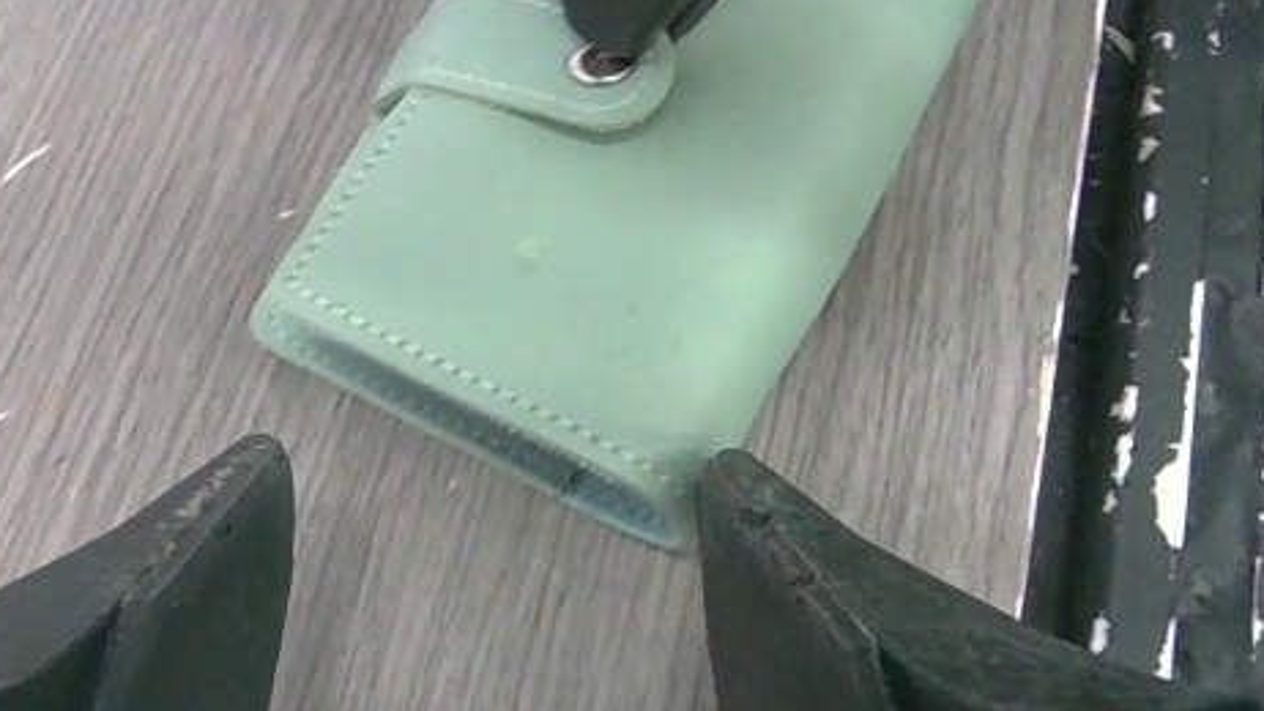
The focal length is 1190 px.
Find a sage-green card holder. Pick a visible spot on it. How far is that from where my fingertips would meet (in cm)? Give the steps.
Where the fingertips would meet: pixel (491, 471), depth: about 14.9 cm
Sage-green card holder: pixel (581, 239), depth: about 16.4 cm
Forward = object depth - fingertip depth = 16.4 - 14.9 = 1.5 cm
Right of the fingertips: about 1.2 cm
Down from the fingertips: about -3.0 cm
Total distance = sqrt(forward^2 + right^2 + down^2) = sqrt(1.5^2 + 1.2^2 + (-3.0)^2) = 3.6 cm
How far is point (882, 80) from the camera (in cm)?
17.3
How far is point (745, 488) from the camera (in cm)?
12.4
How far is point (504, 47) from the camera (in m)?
0.173
